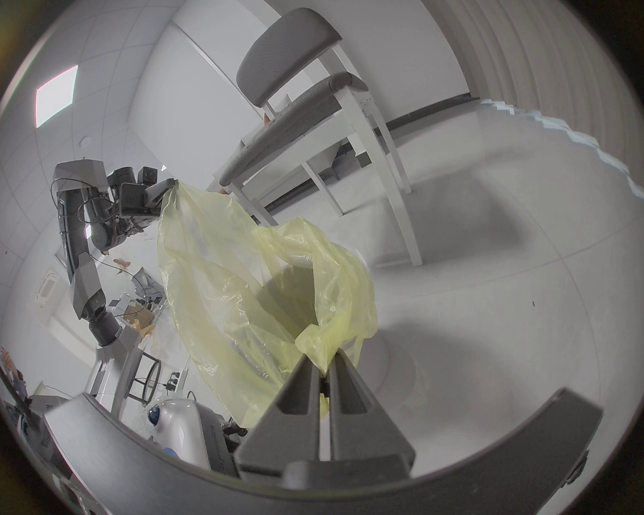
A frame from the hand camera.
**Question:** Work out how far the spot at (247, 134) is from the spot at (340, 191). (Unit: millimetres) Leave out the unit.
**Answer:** 1331

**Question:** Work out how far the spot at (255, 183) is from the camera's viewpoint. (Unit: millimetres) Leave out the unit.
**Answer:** 368

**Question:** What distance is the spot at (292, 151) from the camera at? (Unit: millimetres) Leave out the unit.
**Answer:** 288

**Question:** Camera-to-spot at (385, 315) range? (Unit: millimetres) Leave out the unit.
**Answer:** 392

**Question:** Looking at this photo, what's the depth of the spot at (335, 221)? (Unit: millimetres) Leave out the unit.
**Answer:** 832

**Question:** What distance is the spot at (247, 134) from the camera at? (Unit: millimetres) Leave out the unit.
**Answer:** 1488

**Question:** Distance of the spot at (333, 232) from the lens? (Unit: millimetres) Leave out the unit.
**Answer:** 770

